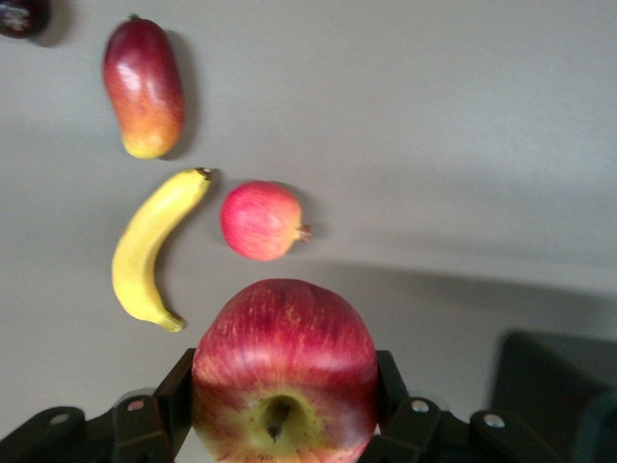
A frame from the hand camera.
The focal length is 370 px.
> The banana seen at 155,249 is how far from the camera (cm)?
39.5 cm
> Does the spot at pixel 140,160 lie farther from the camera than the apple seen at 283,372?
yes
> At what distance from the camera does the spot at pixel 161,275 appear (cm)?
42.7 cm
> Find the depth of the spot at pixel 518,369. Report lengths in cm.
39.7 cm
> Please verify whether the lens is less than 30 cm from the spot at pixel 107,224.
no
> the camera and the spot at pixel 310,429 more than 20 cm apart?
no
